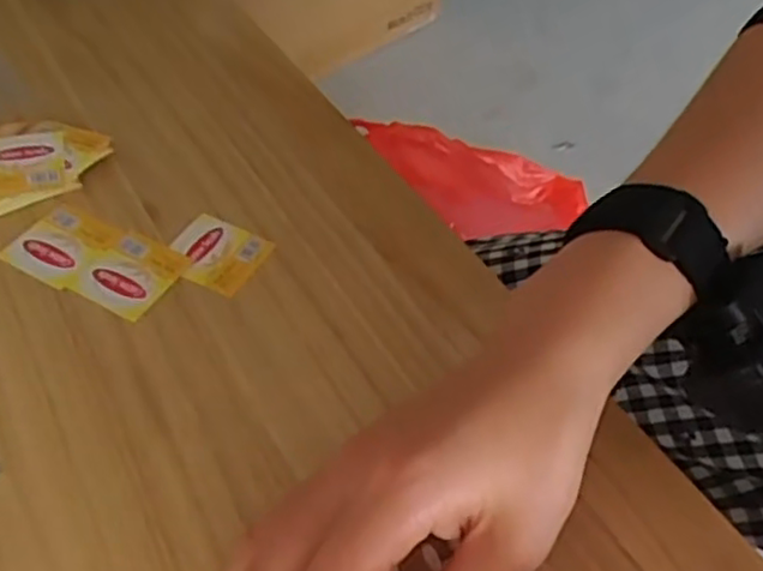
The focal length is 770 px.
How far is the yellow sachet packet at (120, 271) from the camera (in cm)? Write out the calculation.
Opposite edges: (68, 286), (187, 261)
Physical size ≈ 5.6 cm
Size in pixels = √((187 − 68)² + (286 − 261)²) = 122 px
Distance from the camera = focal length × physical size / size in pixels = 770 × 5.6 / 122 = 35.3 cm
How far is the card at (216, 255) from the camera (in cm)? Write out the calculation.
Opposite edges: (175, 237), (254, 273)
Physical size ≈ 4.1 cm
Size in pixels = √((254 − 175)² + (273 − 237)²) = 87 px
Distance from the camera = focal length × physical size / size in pixels = 770 × 4.1 / 87 = 36.3 cm
